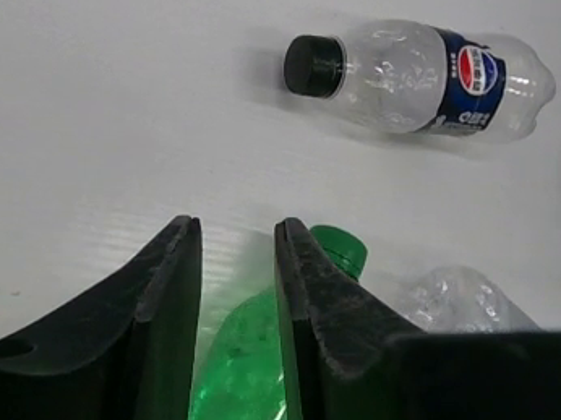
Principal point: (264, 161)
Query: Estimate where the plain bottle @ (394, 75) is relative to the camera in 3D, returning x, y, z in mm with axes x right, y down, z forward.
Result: (63, -42, 308)
